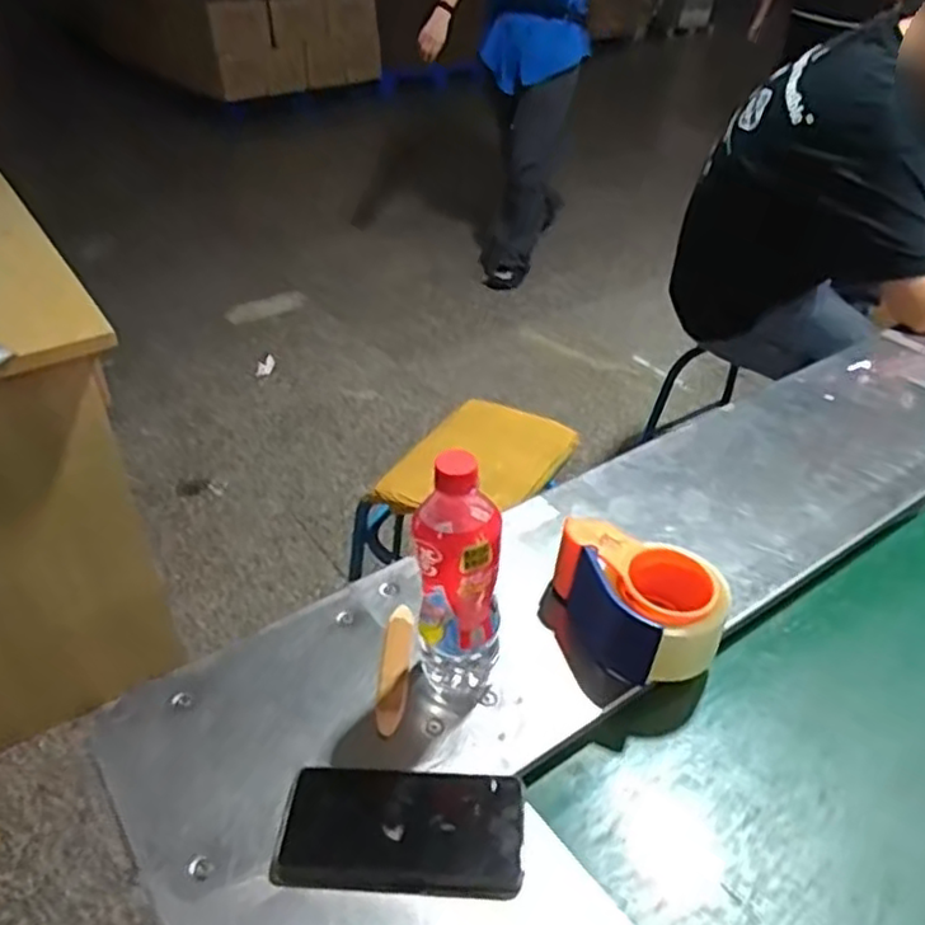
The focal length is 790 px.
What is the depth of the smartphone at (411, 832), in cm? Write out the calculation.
Edge pixels: (282, 828), (523, 841)
Actual size across the view ≈ 16.7 cm
Size in pixels = √((523 − 282)² + (841 − 828)²) = 241 px
Depth = focal length × actual size / size in pixels = 790 × 16.7 / 241 = 54.7 cm
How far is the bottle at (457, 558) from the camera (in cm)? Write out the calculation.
Edge pixels: (456, 448), (456, 697)
Actual size across the view ≈ 19.1 cm
Size in pixels = 697 − 448 = 249 px
Depth = focal length × actual size / size in pixels = 790 × 19.1 / 249 = 60.6 cm
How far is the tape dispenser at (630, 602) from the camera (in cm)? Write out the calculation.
Edge pixels: (552, 579), (721, 639)
Actual size across the view ≈ 15.5 cm
Size in pixels = √((721 − 552)² + (639 − 579)²) = 179 px
Depth = focal length × actual size / size in pixels = 790 × 15.5 / 179 = 68.4 cm
